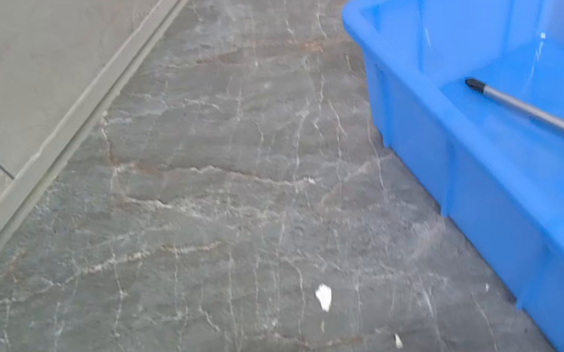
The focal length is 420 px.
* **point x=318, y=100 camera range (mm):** 239
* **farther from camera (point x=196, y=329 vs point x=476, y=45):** point x=476, y=45
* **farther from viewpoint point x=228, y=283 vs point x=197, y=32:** point x=197, y=32
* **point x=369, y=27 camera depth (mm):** 164
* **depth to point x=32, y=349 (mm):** 189
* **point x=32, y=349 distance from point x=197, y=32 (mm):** 196
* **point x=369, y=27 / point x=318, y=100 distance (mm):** 77
